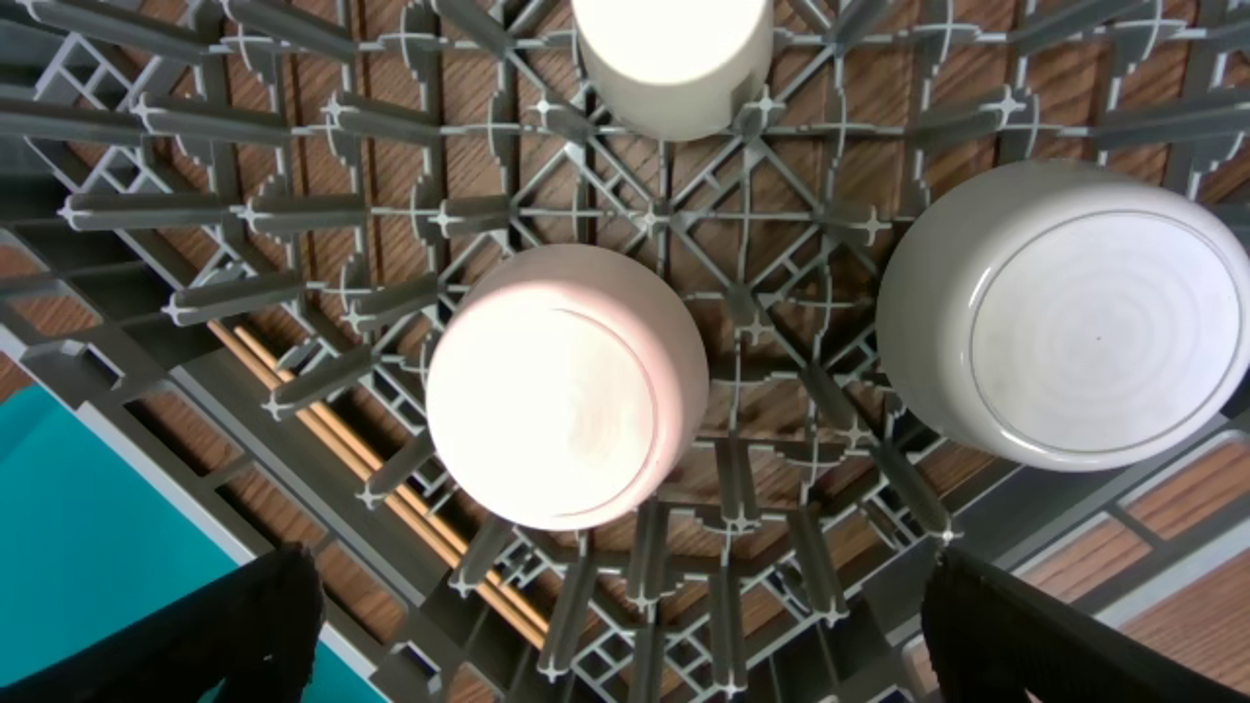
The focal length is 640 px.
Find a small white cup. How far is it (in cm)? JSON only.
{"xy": [1065, 299], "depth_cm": 20.5}
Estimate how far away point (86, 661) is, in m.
0.061
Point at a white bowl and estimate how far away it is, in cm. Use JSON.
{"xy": [567, 387], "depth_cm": 23.0}
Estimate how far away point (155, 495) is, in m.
0.374
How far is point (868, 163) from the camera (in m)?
0.286
